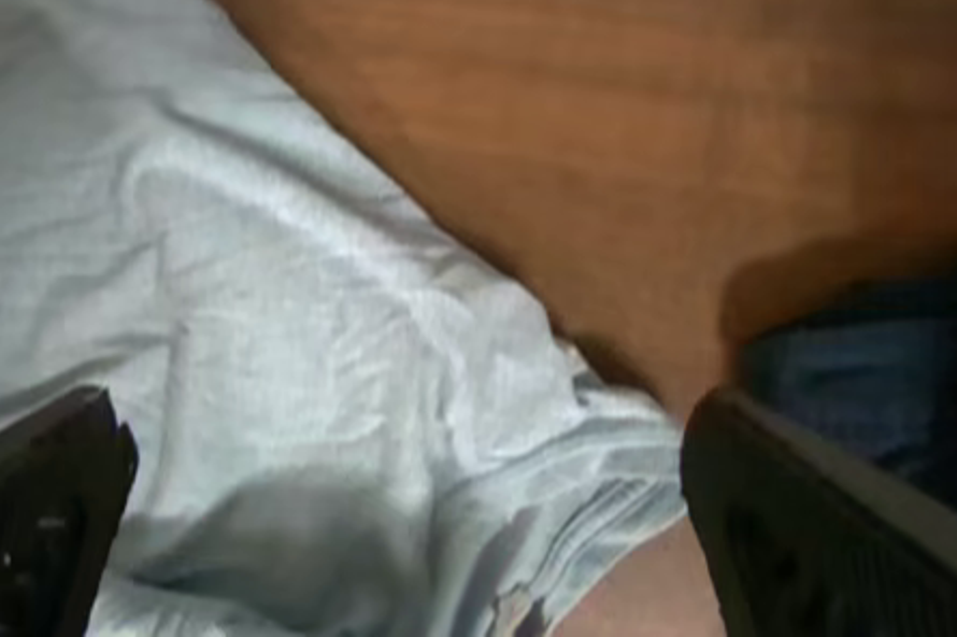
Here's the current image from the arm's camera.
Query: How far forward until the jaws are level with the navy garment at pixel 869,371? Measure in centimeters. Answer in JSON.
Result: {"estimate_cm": 13.4}
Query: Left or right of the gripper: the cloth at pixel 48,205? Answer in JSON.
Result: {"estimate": "left"}
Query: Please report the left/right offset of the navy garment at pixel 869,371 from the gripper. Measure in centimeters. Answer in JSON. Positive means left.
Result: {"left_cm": -16.5}
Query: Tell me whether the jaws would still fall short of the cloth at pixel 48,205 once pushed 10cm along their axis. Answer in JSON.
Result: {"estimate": true}
